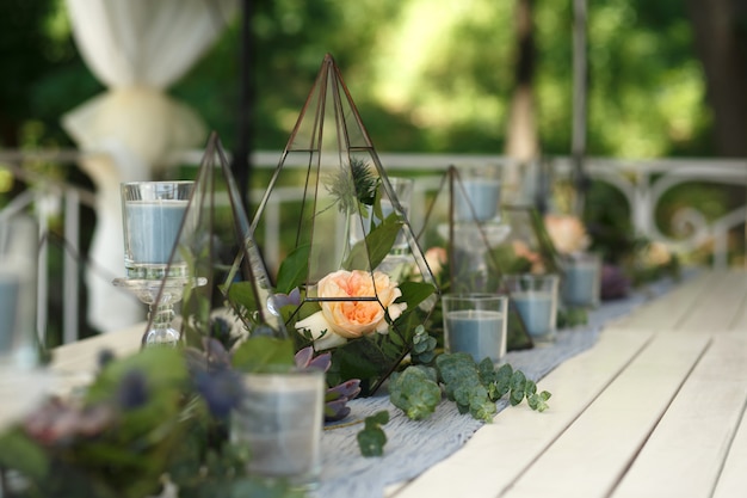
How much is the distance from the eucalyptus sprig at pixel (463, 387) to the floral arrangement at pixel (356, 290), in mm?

120 millimetres.

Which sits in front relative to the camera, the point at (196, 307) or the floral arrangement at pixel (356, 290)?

The point at (196, 307).

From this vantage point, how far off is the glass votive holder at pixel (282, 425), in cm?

103.1 centimetres.

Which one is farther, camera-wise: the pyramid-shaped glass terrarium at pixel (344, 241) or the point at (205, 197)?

The pyramid-shaped glass terrarium at pixel (344, 241).

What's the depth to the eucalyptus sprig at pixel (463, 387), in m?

1.290 metres.

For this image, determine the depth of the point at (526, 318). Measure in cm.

165.0 centimetres.

